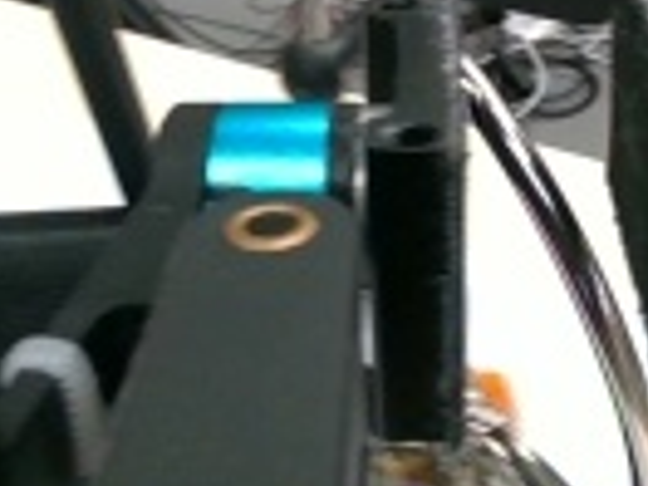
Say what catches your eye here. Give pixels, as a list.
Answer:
- metal key ring (616, 355)

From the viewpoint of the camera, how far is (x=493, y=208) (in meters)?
0.373

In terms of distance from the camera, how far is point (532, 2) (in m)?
0.138

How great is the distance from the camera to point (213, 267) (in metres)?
0.073

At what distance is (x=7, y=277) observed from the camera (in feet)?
0.815

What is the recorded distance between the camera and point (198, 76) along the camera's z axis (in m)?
0.470

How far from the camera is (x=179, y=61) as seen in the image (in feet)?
1.585

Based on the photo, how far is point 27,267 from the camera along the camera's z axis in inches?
9.75

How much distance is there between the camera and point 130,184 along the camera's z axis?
0.247 m
